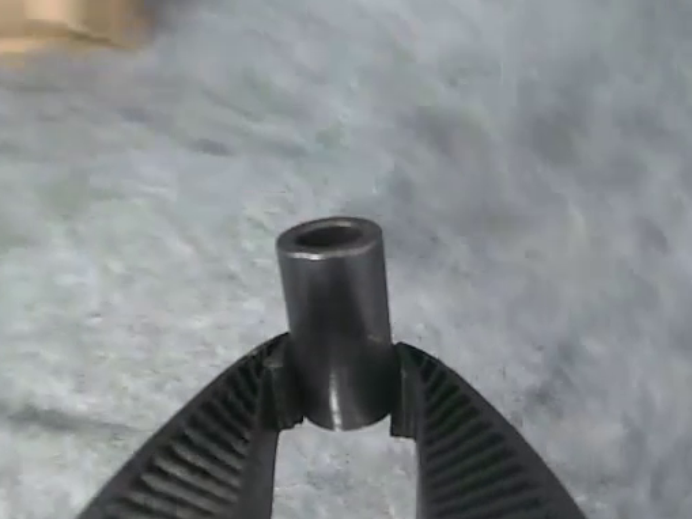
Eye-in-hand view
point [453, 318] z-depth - 0.151 m
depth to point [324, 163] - 0.145 m
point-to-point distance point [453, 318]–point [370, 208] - 0.034 m
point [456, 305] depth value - 0.151 m
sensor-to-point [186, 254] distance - 0.151 m
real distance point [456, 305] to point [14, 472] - 0.121 m
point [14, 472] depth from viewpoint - 0.164 m
